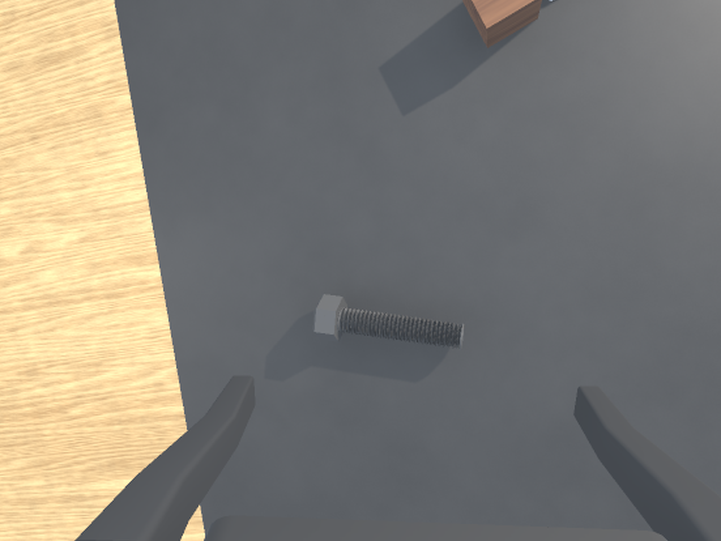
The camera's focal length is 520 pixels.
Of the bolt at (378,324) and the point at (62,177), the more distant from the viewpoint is the point at (62,177).
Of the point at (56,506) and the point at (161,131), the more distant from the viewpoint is the point at (56,506).
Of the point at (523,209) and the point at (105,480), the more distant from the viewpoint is the point at (105,480).
